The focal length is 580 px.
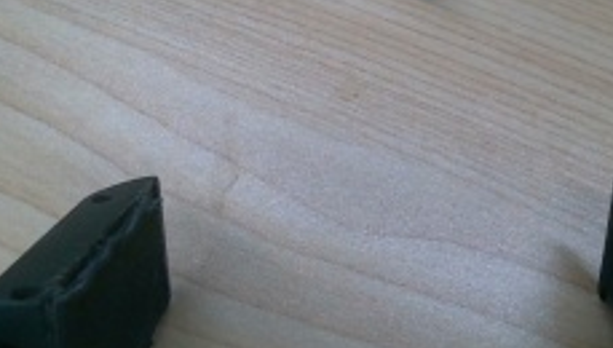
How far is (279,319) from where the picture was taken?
10.2cm

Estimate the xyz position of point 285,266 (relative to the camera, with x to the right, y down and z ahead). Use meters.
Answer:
(-0.004, 0.017, 0.106)

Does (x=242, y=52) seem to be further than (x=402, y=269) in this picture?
Yes

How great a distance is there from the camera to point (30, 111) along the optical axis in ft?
0.410

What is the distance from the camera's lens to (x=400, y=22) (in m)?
0.132

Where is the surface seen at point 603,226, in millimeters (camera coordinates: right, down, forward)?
(56, 10, 107)

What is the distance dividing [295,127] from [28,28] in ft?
0.224

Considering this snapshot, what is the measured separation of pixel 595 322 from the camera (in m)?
0.098

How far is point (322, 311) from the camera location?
10.2cm

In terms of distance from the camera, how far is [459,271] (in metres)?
0.104

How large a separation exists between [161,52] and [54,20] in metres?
0.028

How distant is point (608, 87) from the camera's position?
121mm

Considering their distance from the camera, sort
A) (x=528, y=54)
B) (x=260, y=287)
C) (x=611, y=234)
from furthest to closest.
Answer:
(x=528, y=54) → (x=260, y=287) → (x=611, y=234)

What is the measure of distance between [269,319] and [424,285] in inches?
1.10

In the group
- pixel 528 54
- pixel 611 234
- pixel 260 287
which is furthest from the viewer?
pixel 528 54

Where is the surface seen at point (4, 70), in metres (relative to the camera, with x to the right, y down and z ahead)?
(-0.066, -0.023, 0.130)

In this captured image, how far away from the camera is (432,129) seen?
0.118 metres

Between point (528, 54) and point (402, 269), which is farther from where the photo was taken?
point (528, 54)

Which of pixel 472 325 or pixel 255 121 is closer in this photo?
pixel 472 325

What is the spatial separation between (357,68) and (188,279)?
57 millimetres

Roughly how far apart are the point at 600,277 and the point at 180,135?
0.084 metres

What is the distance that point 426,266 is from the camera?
10.5 centimetres
